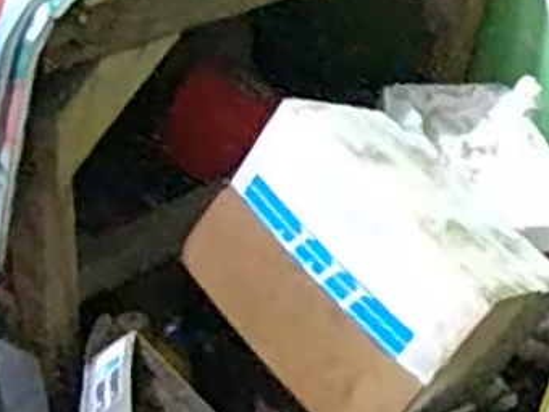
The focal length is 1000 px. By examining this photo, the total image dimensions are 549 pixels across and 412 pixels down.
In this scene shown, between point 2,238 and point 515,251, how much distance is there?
1.489ft

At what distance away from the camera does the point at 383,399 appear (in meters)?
0.841

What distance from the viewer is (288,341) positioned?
2.924ft

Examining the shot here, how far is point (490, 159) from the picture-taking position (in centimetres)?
119.0

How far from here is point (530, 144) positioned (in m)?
1.185

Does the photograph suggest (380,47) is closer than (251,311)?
No

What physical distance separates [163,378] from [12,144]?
10.79 inches

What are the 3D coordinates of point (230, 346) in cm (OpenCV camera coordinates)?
(-5.0, 15.9, 113.1)

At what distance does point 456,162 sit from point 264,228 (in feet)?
1.159

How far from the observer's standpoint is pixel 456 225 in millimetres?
879

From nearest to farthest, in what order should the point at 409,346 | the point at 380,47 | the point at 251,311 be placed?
the point at 409,346
the point at 251,311
the point at 380,47

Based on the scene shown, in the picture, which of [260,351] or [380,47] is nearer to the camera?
[260,351]

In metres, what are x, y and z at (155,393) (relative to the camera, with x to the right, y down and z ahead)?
(-0.111, 0.175, 0.934)

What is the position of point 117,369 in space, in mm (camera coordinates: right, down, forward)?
(-139, 145, 885)

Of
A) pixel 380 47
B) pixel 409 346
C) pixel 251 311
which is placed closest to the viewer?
pixel 409 346

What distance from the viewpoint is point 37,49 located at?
766mm

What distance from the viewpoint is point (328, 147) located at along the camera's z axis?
2.908 ft

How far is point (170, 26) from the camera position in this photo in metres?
0.882

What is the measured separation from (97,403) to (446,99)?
23.81 inches

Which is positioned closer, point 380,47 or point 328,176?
point 328,176

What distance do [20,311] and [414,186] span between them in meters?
0.380

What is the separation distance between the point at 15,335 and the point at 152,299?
16.5 centimetres

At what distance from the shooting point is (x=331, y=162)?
0.884 meters
